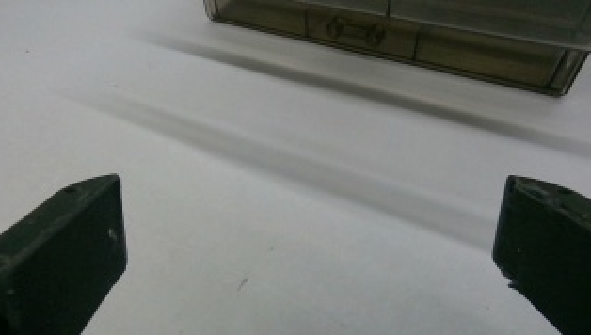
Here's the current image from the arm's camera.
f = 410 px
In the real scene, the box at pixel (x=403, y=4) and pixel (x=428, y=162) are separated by 8.0 cm, point to point.
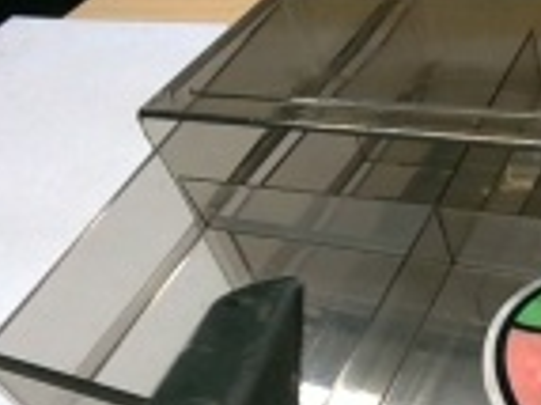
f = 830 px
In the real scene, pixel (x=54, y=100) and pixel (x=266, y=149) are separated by 32.4 cm, point to point.
